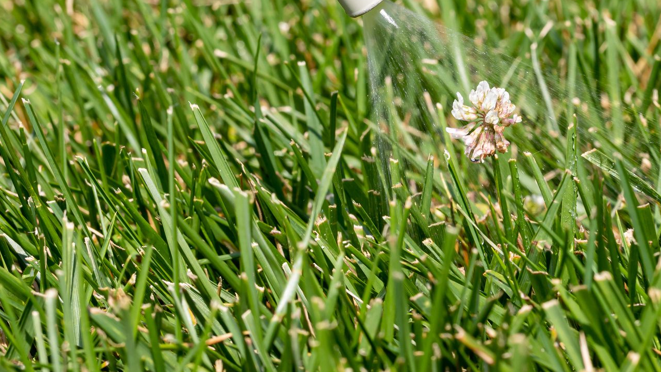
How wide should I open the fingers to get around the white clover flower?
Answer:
About 2.1 cm
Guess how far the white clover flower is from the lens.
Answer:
About 42.2 cm
